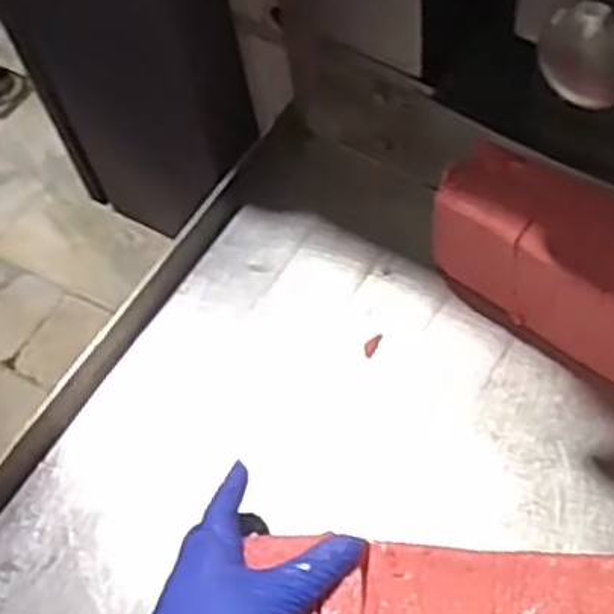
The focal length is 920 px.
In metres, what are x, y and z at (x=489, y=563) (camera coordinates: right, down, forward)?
(0.101, 0.142, 0.487)

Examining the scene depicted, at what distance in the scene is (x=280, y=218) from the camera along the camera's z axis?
2.416 ft

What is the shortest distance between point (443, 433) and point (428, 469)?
2.9 centimetres

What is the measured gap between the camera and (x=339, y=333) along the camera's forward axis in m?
0.68

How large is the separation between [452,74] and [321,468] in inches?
10.81

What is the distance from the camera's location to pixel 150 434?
64.7 cm

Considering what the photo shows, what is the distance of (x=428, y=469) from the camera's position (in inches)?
24.40

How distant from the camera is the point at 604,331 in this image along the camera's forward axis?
1.970 feet

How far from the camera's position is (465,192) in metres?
0.62

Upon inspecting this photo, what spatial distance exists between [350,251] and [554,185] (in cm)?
16.8

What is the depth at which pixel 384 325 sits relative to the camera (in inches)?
26.66

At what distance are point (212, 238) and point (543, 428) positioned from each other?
11.51 inches

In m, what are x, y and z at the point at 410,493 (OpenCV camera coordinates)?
(0.071, 0.128, 0.610)

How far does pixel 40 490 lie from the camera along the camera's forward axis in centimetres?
63.7

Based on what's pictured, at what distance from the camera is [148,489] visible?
0.62m

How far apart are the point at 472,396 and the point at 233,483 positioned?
188mm

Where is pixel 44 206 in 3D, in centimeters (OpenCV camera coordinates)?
(-50.9, -18.3, 194.9)

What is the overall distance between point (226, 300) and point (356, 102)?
0.17 metres
